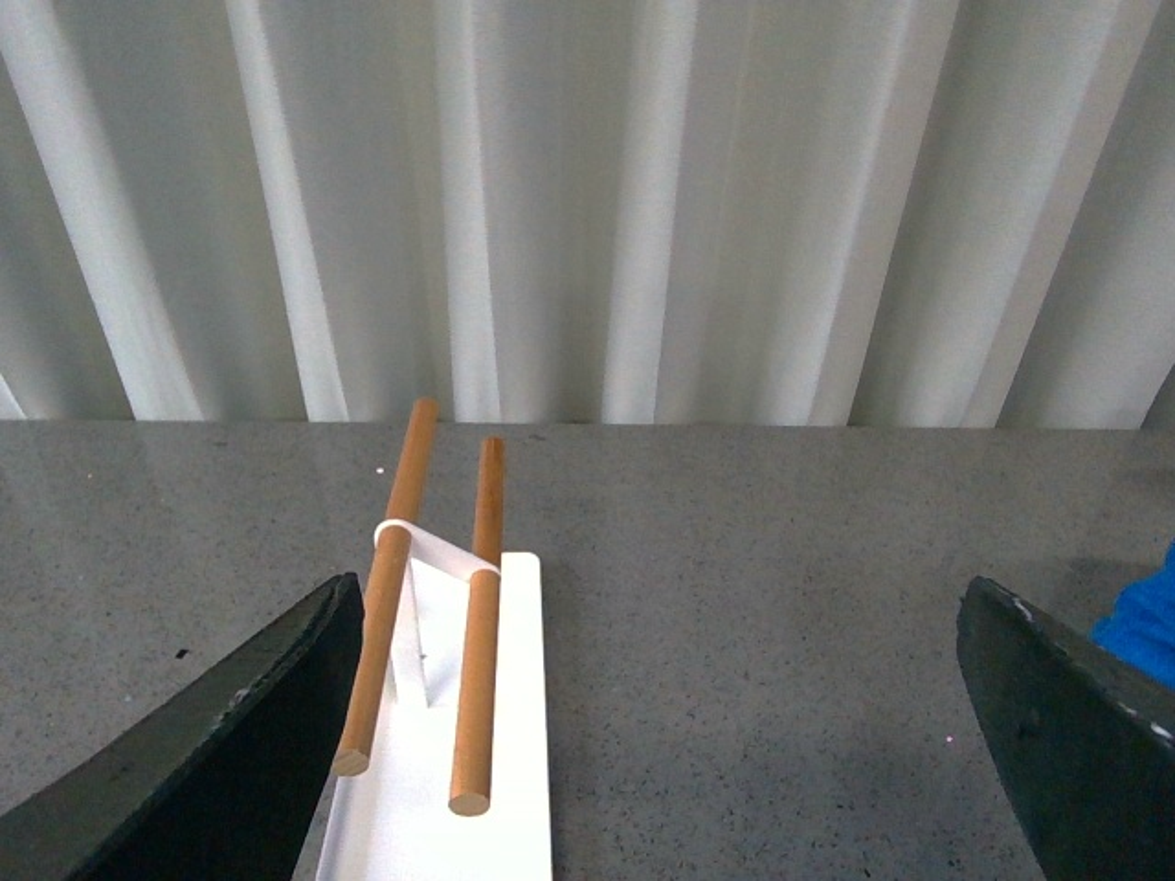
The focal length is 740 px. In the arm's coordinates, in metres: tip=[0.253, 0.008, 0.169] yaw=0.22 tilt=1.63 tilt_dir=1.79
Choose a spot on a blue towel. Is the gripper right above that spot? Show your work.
Blue towel: pixel (1135, 634)
Where the gripper would land: below the image
Error right in the image ~ 0.270 m
Error up in the image ~ 0.200 m
Image right, in the arm's axes = (cos(yaw), sin(yaw)) = (cos(0.22), sin(0.22)) = (0.976, 0.218)
Image up, in the arm's axes = (-sin(yaw), cos(yaw)) = (-0.218, 0.976)
Move = error right * image right + error up * image up = 0.270 * (0.976, 0.218) + 0.200 * (-0.218, 0.976) = (0.220, 0.254) m
Target = tip + move = (0.253, 0.008) + (0.220, 0.254) = (0.473, 0.262) m
Length of the move = sqrt(0.220**2 + 0.254**2) = 0.336 m
Lined up (within 0.02 m)? 0.336 >= 0.02, so no
